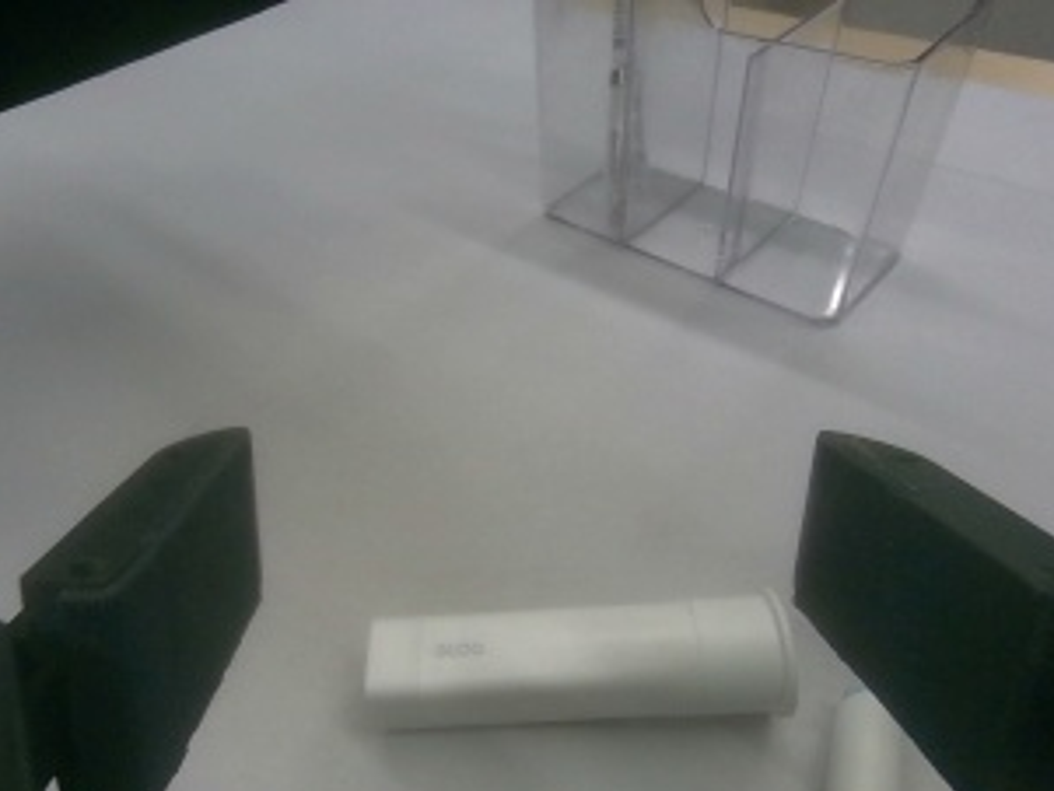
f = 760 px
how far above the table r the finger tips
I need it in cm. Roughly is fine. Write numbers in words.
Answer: Nine centimetres
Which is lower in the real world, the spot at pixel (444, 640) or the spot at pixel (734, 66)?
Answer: The spot at pixel (444, 640)
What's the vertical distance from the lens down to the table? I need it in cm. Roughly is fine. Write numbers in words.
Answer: Seventeen centimetres
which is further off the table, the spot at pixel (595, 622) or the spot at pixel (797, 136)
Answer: The spot at pixel (797, 136)
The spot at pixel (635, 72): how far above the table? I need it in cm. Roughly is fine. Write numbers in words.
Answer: Seven centimetres
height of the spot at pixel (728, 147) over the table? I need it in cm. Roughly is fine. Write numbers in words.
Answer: Five centimetres
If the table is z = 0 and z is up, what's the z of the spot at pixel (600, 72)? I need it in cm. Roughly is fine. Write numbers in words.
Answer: Seven centimetres
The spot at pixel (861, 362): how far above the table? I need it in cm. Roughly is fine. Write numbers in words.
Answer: Zero centimetres
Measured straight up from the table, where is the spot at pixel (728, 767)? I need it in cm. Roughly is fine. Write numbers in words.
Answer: Zero centimetres
